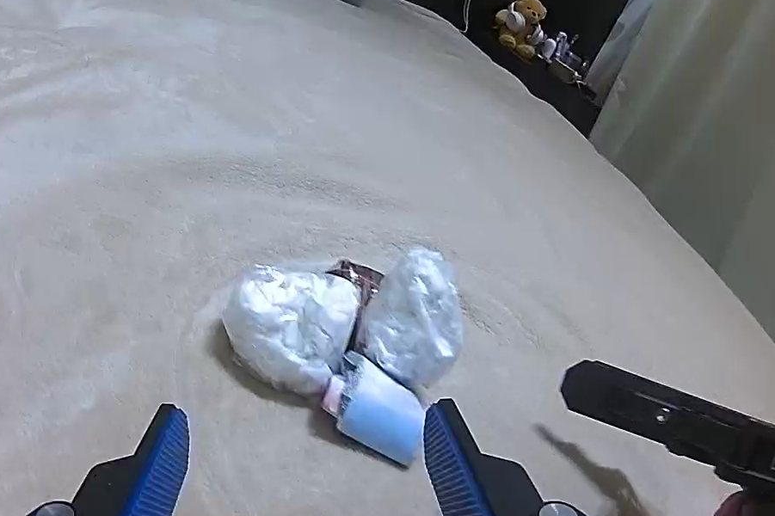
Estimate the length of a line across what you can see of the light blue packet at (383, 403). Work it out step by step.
Physical span ≈ 3.2 cm
Edges: (359, 445), (397, 380)
Span in the image = √((397 - 359)² + (445 - 380)²) = 75 px
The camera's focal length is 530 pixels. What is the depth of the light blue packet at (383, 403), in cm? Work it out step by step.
Depth = focal length · physical span / span in the image = 530 · 3.2 / 75 = 22.6 cm
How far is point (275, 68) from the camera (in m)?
0.53
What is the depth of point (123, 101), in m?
0.35
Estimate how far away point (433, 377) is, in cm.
23.4
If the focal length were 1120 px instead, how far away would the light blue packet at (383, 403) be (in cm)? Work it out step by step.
Depth = focal length · physical span / span in the image = 1120 · 3.2 / 75 = 47.8 cm
